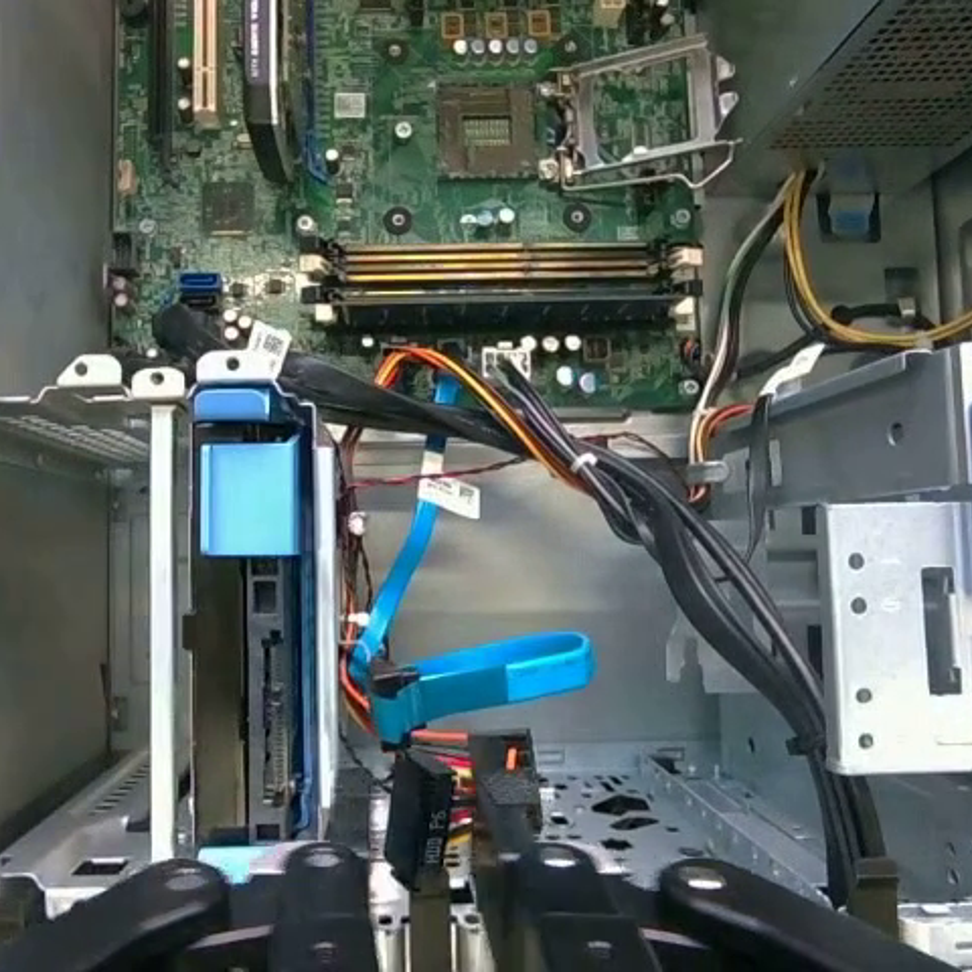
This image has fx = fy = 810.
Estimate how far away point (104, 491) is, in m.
0.334
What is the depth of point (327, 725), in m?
0.196
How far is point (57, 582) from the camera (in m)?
0.280
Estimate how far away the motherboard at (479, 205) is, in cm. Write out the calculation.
Physical size ≈ 24.3 cm
Edge pixels: (116, 205), (695, 205)
Apparent size = 695 − 116 = 579 px
Depth = focal length × physical size / apparent size = 810 × 24.3 / 579 = 34.0 cm
